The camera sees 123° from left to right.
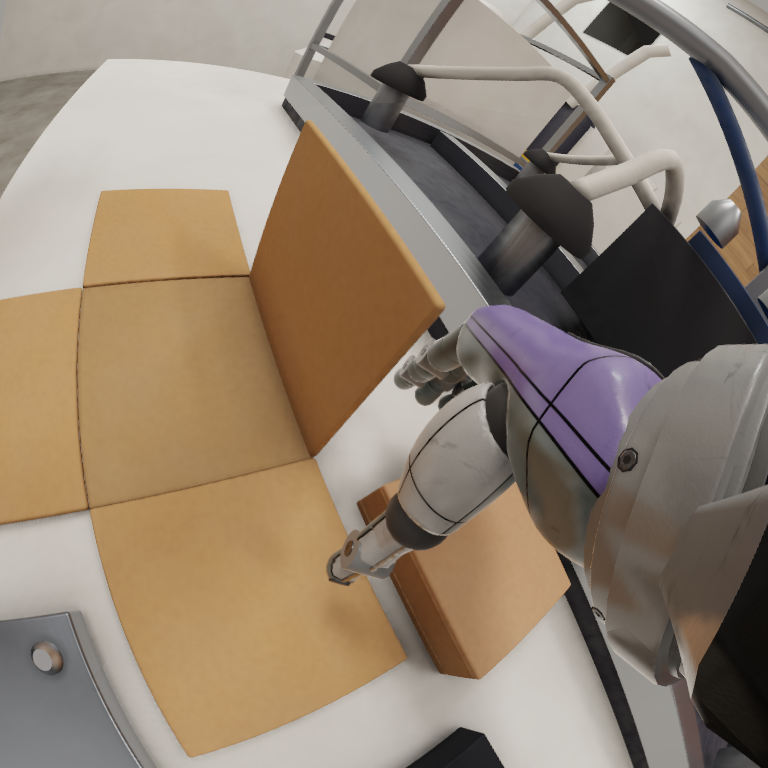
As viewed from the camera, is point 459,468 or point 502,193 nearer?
point 459,468

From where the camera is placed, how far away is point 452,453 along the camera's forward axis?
8.9 centimetres

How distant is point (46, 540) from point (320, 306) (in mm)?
198

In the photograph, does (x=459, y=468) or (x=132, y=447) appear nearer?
(x=459, y=468)

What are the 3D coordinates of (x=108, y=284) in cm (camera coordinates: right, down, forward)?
(-20.2, -7.3, 20.1)

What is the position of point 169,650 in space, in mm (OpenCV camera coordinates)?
(-104, 129, 117)

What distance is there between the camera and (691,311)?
313mm

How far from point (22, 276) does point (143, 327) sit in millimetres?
128

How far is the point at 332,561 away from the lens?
14.0 centimetres

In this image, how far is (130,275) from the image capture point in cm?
21.3

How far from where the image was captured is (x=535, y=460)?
66 mm

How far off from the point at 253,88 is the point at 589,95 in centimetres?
68.7

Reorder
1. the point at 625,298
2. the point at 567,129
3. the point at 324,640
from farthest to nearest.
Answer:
the point at 567,129 > the point at 625,298 > the point at 324,640

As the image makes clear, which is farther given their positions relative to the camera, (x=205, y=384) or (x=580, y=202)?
(x=580, y=202)

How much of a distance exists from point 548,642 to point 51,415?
0.39m

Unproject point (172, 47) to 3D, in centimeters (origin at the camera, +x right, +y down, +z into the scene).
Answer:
(-224.8, -357.7, 209.3)

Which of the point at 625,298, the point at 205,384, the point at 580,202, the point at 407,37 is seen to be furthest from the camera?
the point at 407,37

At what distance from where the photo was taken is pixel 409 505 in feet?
0.33

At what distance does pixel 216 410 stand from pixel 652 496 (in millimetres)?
215

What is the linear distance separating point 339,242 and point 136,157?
35.8 cm

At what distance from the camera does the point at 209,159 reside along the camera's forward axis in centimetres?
34.5

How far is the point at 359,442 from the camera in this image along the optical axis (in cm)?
24.4

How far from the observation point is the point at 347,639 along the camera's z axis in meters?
0.16
